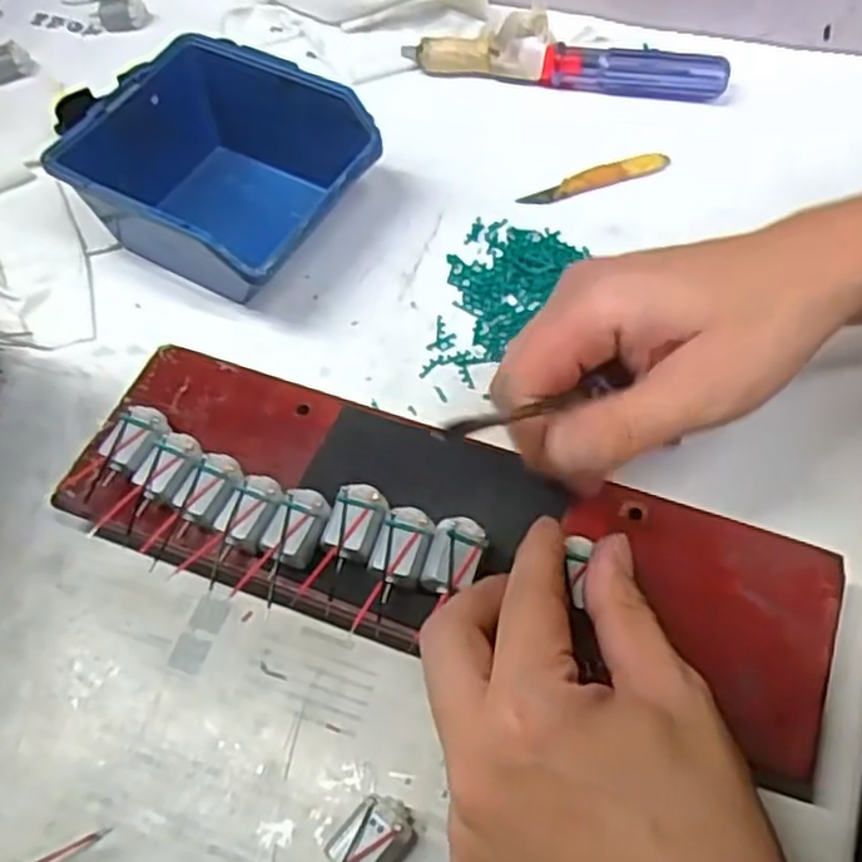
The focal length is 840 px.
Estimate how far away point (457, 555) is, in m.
0.29
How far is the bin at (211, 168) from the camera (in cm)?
42.1
